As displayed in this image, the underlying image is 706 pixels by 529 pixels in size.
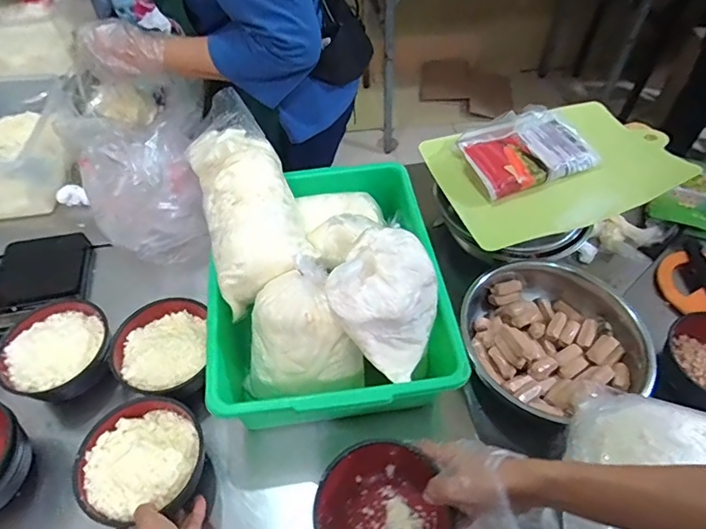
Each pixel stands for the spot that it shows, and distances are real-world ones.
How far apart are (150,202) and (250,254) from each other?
22.2 centimetres

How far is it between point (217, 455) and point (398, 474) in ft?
0.778

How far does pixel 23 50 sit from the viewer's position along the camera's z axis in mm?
1014

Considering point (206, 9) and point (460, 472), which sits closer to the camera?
point (460, 472)

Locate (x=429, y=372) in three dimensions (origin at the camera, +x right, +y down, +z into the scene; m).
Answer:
(0.107, 0.150, 0.676)

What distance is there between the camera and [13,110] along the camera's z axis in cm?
101.5

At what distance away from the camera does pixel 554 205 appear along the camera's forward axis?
2.368ft

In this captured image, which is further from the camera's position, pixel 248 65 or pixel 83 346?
pixel 248 65

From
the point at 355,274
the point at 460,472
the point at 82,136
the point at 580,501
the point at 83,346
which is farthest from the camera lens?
the point at 82,136

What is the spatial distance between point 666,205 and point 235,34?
79.2 cm

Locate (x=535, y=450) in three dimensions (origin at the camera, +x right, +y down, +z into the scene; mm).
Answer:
(251, 256, 668)

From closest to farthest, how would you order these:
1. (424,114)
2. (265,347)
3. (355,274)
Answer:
(355,274) < (265,347) < (424,114)

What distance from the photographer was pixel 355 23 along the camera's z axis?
100.8 cm

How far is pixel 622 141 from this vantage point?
0.782 m

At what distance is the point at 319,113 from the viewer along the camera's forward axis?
952mm

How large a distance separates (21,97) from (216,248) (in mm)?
705

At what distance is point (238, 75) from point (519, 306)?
0.584 meters

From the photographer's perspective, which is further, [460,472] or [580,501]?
[460,472]

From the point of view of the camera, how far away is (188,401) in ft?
2.119

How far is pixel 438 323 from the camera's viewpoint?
0.629 metres

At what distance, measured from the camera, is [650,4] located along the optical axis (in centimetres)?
183.5

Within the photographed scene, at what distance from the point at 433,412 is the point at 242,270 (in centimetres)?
32.1

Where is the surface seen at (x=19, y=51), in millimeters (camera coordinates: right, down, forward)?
(-696, -445, 1014)
